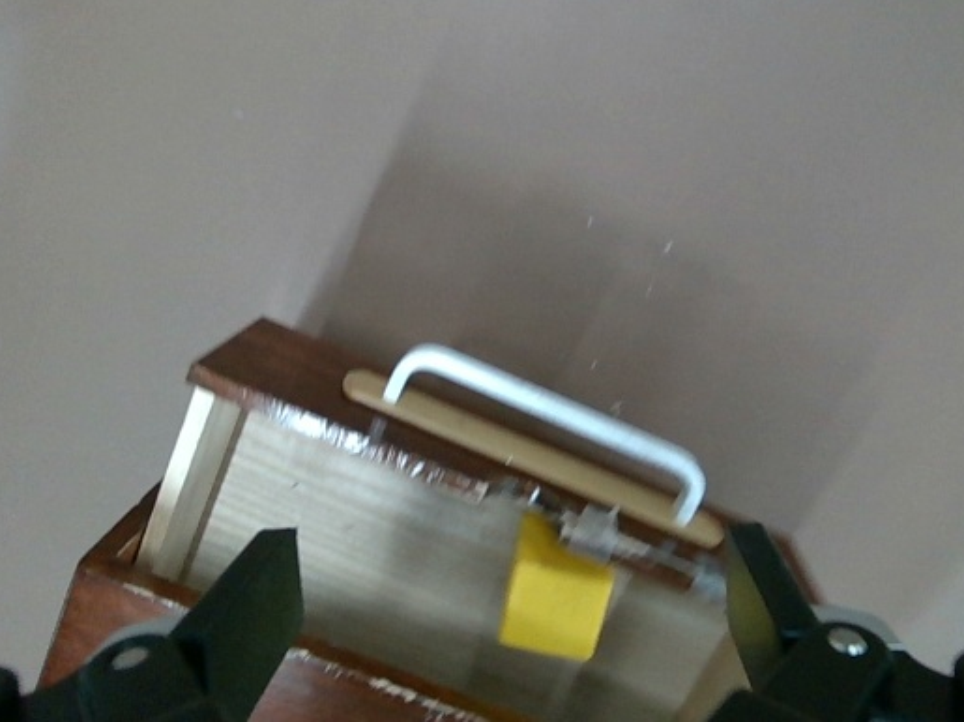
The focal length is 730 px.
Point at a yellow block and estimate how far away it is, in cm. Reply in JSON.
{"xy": [558, 592], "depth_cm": 35.4}
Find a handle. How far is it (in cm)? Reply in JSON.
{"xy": [549, 414], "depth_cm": 35.5}
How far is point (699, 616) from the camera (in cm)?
41.3
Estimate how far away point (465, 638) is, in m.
0.418
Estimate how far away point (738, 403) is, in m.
0.514
